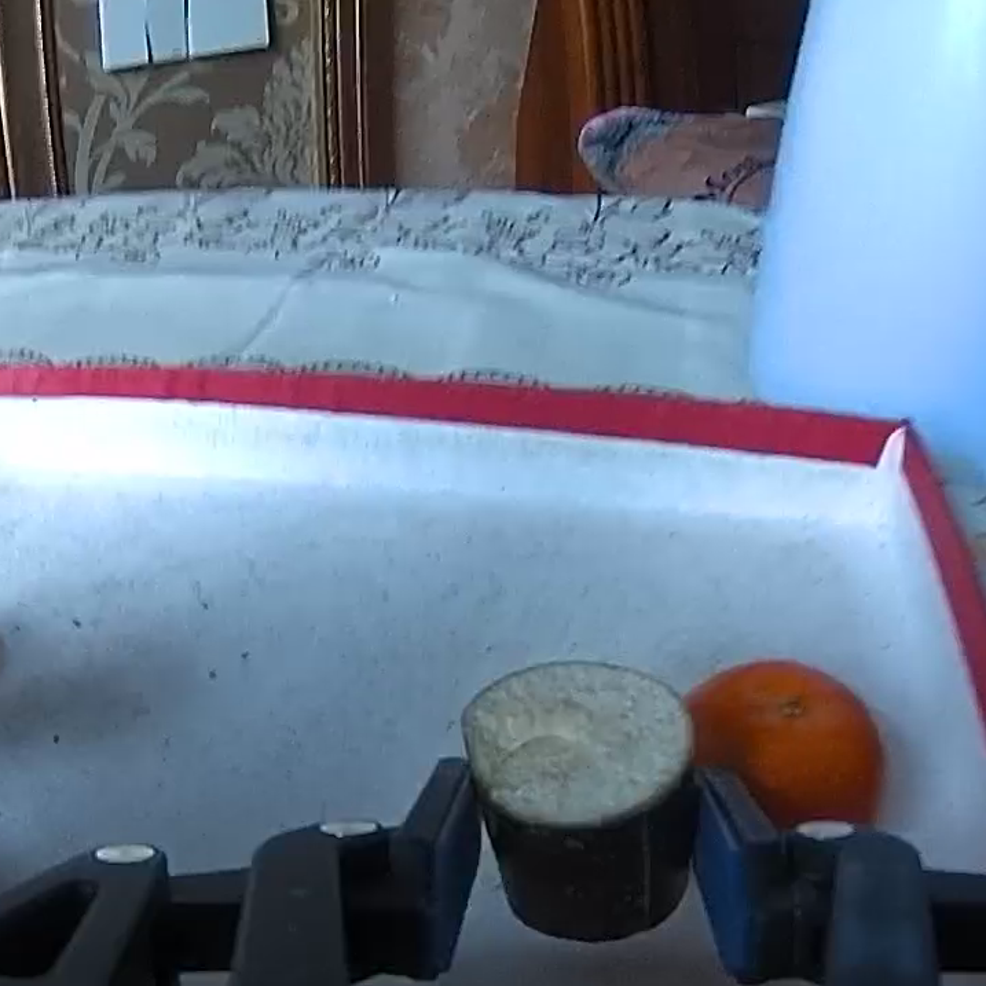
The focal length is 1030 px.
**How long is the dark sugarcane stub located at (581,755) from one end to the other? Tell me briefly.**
My estimate is 3.9 centimeters.

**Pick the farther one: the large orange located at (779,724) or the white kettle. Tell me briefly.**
The white kettle sits farther back.

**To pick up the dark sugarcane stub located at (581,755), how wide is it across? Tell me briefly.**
Somewhere near 2.7 centimeters.

